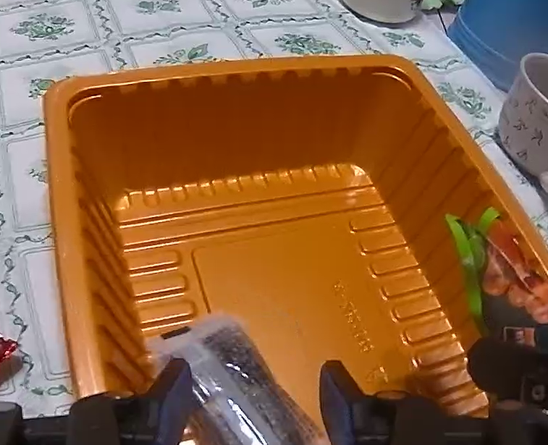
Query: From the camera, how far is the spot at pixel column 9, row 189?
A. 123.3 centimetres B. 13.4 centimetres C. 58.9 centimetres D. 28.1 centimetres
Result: D. 28.1 centimetres
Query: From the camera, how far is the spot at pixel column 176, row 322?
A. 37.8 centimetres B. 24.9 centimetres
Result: B. 24.9 centimetres
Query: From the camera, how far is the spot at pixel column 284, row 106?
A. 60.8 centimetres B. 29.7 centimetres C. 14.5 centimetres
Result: B. 29.7 centimetres
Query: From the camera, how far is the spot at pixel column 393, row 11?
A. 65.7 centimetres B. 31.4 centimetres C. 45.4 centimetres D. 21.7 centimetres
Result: C. 45.4 centimetres
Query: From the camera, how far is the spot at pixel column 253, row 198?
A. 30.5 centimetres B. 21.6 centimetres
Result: A. 30.5 centimetres
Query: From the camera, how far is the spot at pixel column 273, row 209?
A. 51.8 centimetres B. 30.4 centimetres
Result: B. 30.4 centimetres
